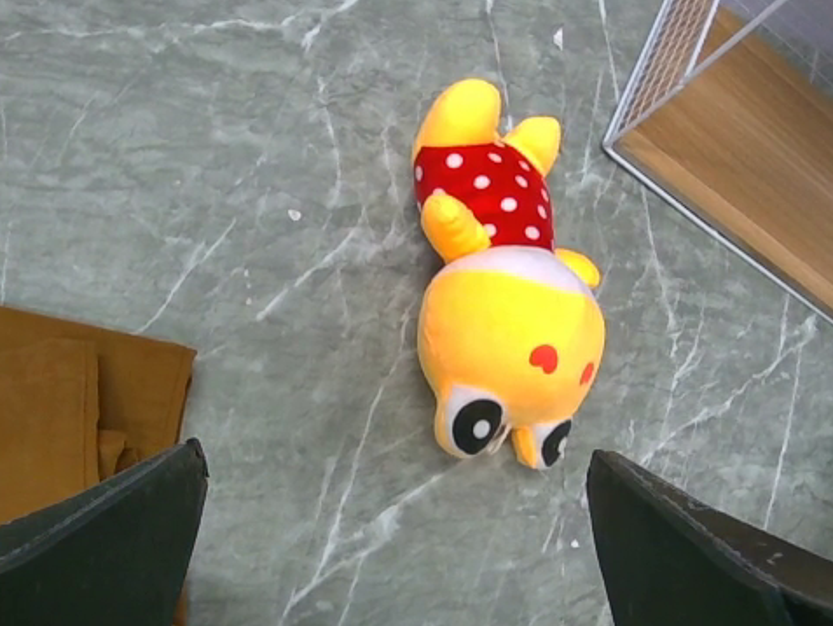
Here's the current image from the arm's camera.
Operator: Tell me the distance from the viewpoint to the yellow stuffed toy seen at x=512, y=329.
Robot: approx. 0.328 metres
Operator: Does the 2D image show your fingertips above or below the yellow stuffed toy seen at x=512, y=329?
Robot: below
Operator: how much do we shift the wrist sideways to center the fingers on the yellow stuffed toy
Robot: 0.047 metres to the right
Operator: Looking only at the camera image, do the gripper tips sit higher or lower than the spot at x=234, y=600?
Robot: higher
